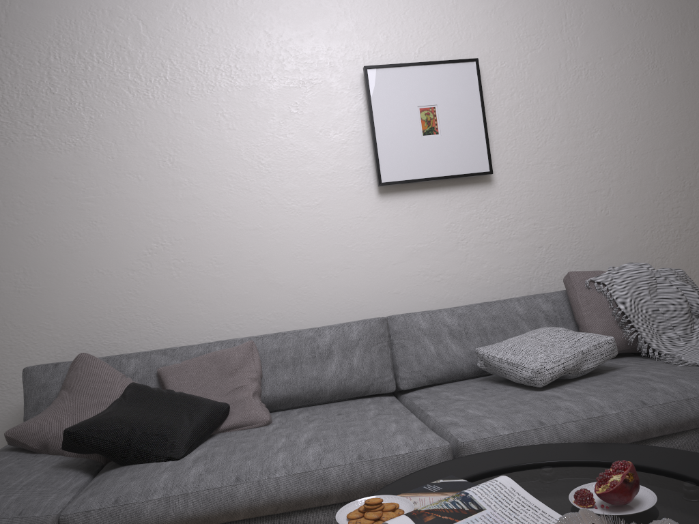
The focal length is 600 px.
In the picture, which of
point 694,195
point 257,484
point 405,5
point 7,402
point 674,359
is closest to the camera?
point 257,484

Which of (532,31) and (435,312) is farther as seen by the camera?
(532,31)

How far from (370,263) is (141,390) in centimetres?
120

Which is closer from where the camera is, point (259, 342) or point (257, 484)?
point (257, 484)

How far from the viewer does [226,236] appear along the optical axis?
2808 millimetres

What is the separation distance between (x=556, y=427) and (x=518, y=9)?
86.5 inches

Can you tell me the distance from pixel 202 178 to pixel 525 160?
5.23ft

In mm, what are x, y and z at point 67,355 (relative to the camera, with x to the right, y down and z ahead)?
(-1355, 412, 2675)

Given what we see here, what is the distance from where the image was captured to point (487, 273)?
303 centimetres

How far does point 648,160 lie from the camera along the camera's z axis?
126 inches

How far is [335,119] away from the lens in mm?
2911

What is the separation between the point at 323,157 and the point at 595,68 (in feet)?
4.96

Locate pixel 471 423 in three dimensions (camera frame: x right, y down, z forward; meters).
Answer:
(0.31, 0.51, 1.93)

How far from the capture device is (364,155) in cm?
293

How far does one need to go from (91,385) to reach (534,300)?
6.13 ft

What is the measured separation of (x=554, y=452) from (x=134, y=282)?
6.52 ft

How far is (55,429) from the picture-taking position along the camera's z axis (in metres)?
2.09

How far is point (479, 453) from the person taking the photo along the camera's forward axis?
1611mm

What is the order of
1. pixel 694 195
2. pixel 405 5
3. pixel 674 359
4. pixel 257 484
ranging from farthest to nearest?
pixel 694 195 → pixel 405 5 → pixel 674 359 → pixel 257 484

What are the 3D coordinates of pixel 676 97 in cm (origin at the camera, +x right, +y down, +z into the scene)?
(162, -89, 324)

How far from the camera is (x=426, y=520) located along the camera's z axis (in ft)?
3.78

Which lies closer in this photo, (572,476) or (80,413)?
(572,476)

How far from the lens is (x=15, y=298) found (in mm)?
2645
